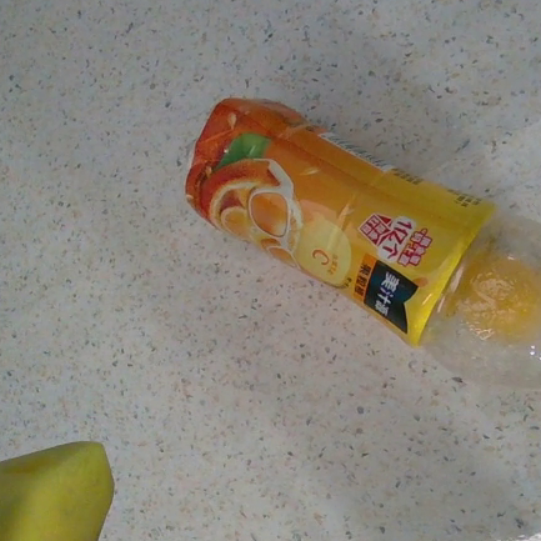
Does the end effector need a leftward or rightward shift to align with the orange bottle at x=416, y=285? For the orange bottle at x=416, y=285, it's right.
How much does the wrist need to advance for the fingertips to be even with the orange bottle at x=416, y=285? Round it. Approximately 0.08 m.
